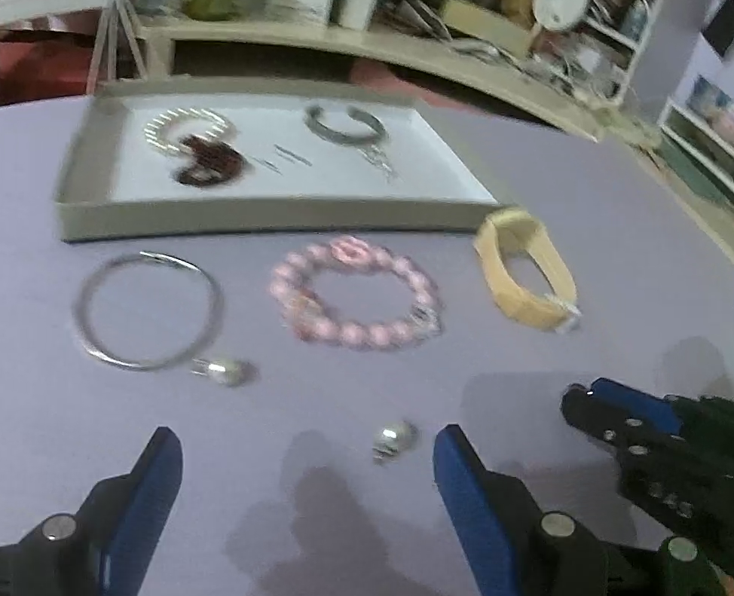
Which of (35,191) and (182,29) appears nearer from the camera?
(35,191)

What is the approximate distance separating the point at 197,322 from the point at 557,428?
18.7cm

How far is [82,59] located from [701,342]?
90.7 cm

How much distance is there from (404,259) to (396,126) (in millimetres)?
208

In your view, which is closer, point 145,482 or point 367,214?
point 145,482

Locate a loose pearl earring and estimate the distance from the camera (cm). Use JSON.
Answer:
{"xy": [396, 436], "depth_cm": 18.5}

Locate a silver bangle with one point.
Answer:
(139, 366)

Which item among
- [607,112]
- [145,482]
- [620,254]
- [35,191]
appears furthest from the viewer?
[607,112]

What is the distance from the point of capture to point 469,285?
0.278 m

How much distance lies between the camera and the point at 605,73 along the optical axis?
904mm

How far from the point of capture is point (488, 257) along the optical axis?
10.82 inches

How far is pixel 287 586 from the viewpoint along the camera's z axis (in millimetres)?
136

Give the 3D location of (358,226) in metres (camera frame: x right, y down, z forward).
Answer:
(-0.005, -0.043, 0.278)

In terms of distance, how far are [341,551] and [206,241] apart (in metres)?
0.176

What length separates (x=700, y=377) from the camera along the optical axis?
0.952 feet

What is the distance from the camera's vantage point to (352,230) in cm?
28.3

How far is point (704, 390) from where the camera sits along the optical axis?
0.919 feet

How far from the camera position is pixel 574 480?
19.9 cm

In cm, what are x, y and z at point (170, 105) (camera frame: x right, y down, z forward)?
(-16.3, -16.8, 34.8)
